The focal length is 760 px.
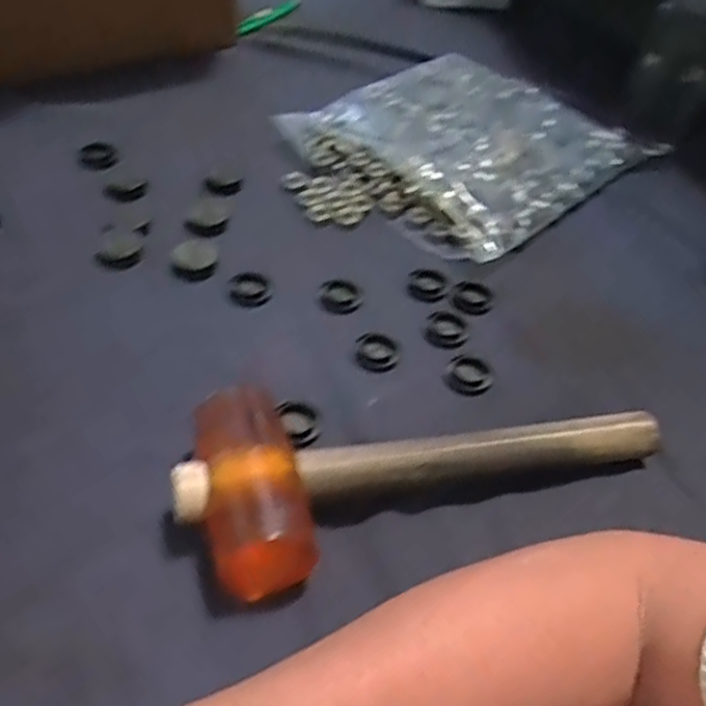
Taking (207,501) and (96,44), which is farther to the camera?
(96,44)

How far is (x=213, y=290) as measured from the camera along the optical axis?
0.563 metres

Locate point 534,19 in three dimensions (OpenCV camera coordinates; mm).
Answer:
(246, -453, 1025)

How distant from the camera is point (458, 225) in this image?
0.623 metres

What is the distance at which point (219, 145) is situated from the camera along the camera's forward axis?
68.4cm

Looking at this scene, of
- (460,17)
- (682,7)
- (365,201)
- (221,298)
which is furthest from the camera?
(460,17)

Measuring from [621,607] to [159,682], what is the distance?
21.9 centimetres

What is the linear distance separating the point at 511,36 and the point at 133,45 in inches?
20.70

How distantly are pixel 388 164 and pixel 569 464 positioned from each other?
1.074ft

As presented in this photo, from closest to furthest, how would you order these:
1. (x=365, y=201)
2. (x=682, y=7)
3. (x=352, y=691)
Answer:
(x=352, y=691) < (x=365, y=201) < (x=682, y=7)

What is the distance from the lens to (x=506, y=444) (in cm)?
45.3

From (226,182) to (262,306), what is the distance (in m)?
0.148

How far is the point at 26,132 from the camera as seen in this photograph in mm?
680

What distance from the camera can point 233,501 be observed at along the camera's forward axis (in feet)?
1.291

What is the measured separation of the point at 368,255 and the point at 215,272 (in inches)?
4.87

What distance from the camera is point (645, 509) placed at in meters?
0.494

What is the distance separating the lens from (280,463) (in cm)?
40.8

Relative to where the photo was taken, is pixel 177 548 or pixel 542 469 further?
pixel 542 469

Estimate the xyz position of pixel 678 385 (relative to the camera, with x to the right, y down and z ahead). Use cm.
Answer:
(27.2, 2.7, 63.2)

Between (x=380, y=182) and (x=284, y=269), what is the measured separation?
0.477ft

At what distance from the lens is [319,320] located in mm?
560

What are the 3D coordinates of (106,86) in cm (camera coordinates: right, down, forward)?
(-24.8, -26.7, 75.9)
